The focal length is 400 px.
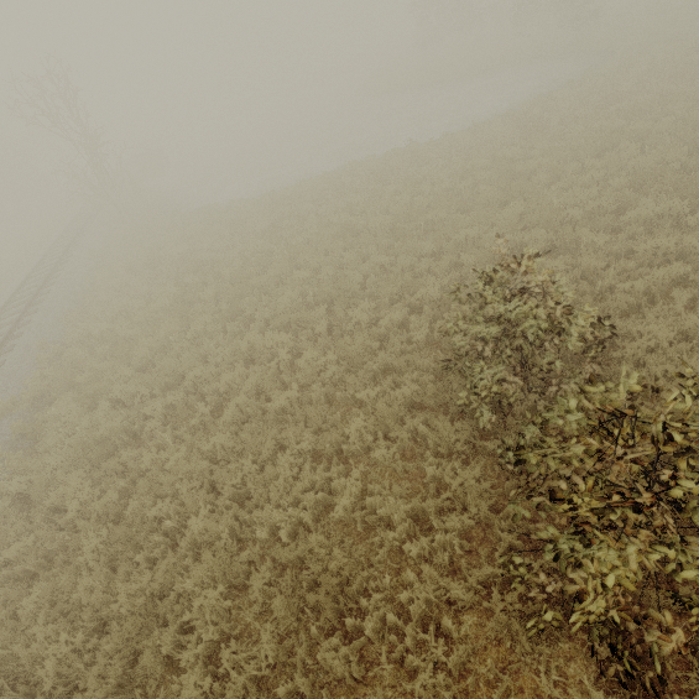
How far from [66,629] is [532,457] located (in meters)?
6.74

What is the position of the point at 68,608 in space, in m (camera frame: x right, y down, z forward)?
(-4.19, 3.86, 5.65)

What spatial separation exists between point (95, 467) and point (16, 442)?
2768 millimetres

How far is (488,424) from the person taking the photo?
579cm

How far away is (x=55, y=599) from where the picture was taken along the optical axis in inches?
230

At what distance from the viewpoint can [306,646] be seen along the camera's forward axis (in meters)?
4.72

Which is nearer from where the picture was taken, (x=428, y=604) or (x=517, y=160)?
(x=428, y=604)

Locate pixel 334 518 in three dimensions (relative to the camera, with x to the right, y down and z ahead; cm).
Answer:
(-22, 250, 574)

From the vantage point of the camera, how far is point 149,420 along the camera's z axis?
8826 millimetres

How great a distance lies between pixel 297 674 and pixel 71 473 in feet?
21.9

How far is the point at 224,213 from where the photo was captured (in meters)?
20.2

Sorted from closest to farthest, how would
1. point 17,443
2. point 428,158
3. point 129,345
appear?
point 17,443
point 129,345
point 428,158

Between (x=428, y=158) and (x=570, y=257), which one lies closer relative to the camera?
(x=570, y=257)

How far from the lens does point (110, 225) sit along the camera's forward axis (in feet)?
81.2

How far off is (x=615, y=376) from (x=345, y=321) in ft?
17.2

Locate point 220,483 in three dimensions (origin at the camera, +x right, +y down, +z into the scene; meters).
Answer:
(-2.23, 2.32, 6.72)

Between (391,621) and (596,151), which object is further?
(596,151)

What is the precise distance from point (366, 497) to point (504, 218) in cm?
894

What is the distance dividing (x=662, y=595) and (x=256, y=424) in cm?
625

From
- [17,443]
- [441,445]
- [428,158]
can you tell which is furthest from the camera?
[428,158]

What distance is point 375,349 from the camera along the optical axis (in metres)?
8.26
